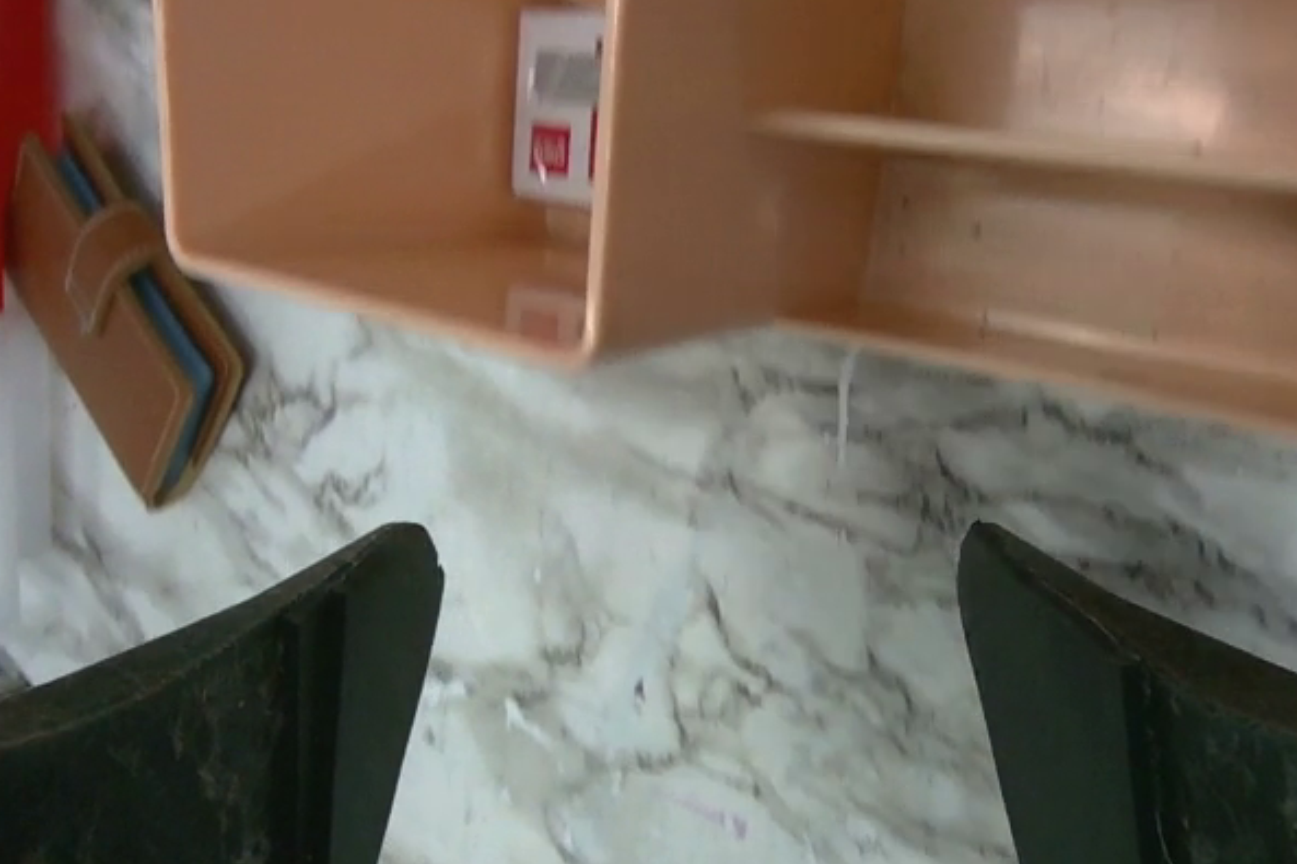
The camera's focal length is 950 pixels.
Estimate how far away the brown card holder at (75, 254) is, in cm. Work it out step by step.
Physical size ≈ 10.9 cm
Opposite edges: (22, 146), (206, 454)
Size in pixels = √((206 − 22)² + (454 − 146)²) = 359 px
Distance from the camera = focal length × physical size ÷ size in pixels = 950 × 10.9 ÷ 359 = 28.8 cm
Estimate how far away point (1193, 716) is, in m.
0.075
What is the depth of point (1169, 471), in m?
0.161
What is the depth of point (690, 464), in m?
0.212
